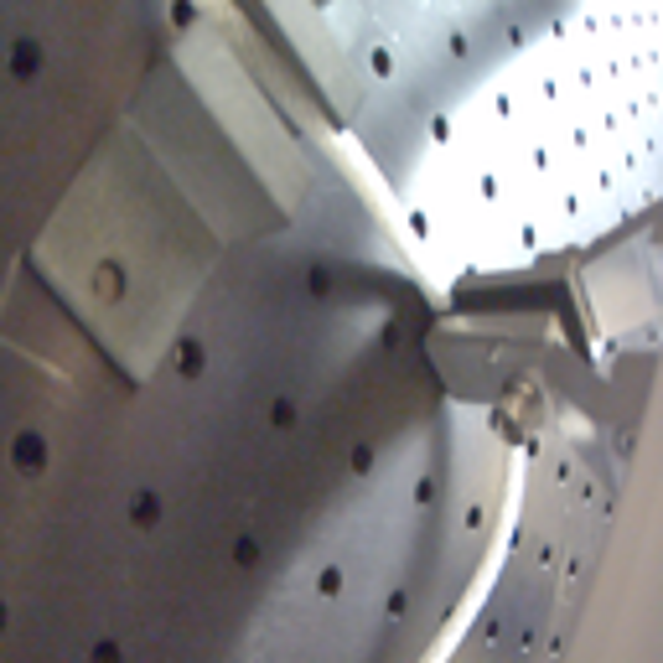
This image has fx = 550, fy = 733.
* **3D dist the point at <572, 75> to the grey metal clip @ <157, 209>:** 177 mm
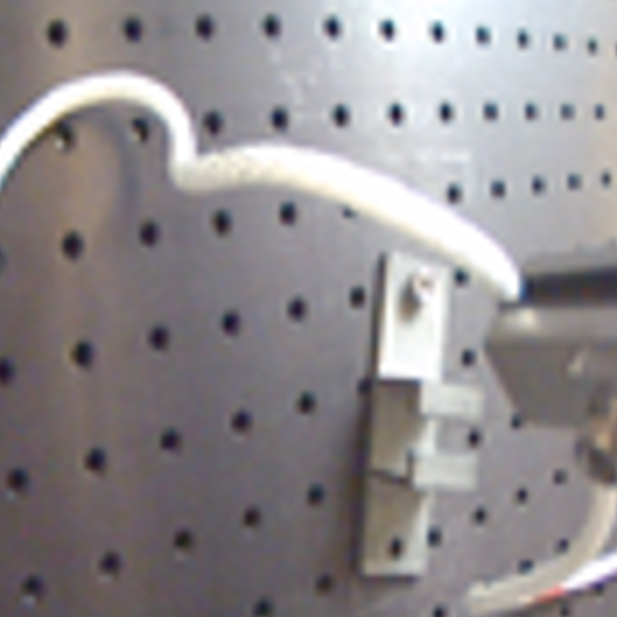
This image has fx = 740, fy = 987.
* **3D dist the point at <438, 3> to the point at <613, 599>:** 228 mm
